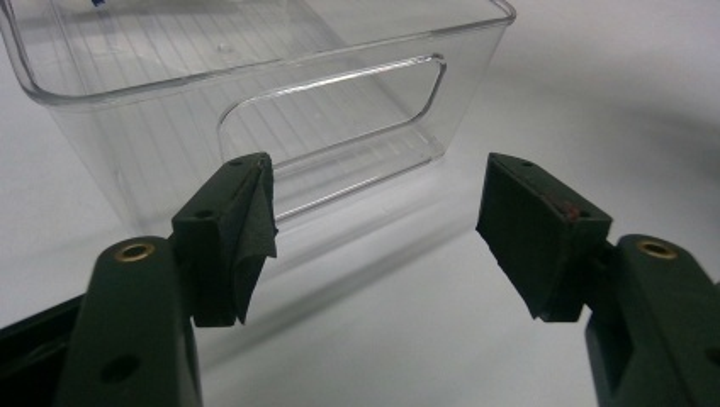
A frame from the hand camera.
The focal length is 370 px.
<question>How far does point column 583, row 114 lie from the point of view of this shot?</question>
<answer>In this image, the depth of point column 583, row 114 is roughly 0.255 m.</answer>
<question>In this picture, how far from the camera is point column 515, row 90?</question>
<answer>From the lens, point column 515, row 90 is about 0.258 m away.</answer>
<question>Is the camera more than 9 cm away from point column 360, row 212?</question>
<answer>yes</answer>
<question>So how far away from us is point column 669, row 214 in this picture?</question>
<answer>In this image, the depth of point column 669, row 214 is roughly 0.209 m.</answer>
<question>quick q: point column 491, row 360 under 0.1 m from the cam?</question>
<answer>no</answer>
